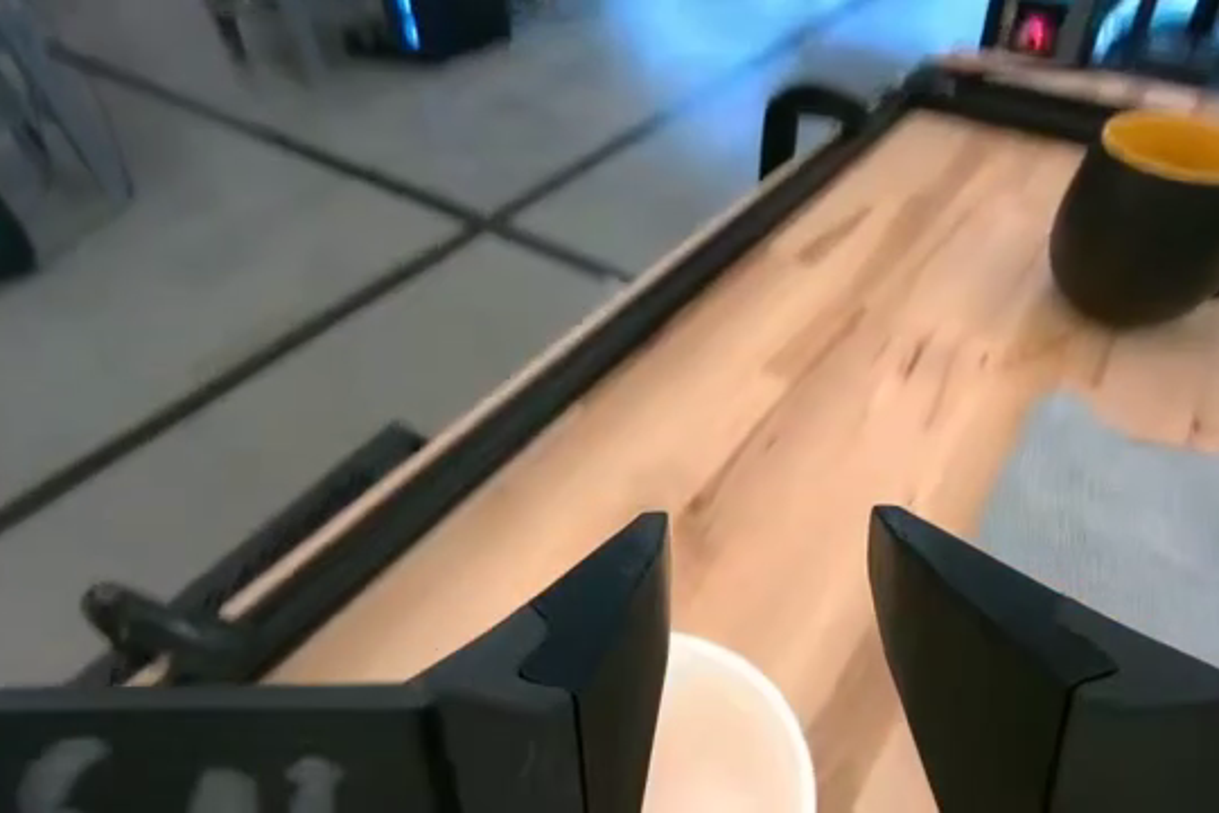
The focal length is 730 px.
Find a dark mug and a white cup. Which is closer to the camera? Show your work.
Dark mug: pixel (1174, 181), depth ≈ 38.7 cm
White cup: pixel (728, 755), depth ≈ 28.1 cm
Comparison: 28.1 < 38.7
Closer: white cup
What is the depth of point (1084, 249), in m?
0.436
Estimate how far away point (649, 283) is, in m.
0.476
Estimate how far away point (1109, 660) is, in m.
0.062
